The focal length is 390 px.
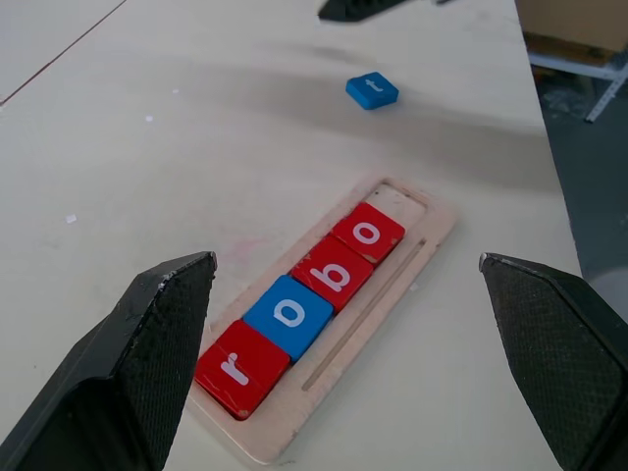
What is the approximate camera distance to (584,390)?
0.214ft

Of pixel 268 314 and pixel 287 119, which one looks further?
pixel 287 119

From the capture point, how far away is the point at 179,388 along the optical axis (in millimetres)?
78

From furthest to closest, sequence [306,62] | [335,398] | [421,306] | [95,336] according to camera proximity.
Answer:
[306,62]
[421,306]
[335,398]
[95,336]

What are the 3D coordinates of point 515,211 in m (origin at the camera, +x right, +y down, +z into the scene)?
(0.125, -0.015, 0.238)

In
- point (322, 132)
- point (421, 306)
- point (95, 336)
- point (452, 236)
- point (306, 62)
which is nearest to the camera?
point (95, 336)

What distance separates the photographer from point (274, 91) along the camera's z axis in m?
0.28

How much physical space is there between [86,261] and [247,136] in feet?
0.40

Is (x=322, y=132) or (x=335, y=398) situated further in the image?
(x=322, y=132)

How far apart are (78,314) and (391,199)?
171 millimetres

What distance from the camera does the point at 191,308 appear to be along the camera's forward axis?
8.6cm

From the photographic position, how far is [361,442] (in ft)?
0.51

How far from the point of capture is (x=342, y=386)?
0.17 m

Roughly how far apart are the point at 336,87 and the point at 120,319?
26.8 cm

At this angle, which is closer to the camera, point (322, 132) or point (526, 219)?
point (526, 219)

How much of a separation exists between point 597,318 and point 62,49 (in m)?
0.37

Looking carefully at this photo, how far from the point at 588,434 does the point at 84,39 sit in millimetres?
379

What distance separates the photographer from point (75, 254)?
0.19 m

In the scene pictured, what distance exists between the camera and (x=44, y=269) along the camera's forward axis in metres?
0.18

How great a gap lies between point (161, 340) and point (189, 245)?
0.14 meters

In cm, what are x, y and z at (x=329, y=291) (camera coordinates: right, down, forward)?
(0.8, 2.7, 18.4)

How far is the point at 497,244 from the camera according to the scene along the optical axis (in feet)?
0.73

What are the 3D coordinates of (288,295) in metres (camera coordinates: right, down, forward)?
(-0.011, 0.028, 0.180)
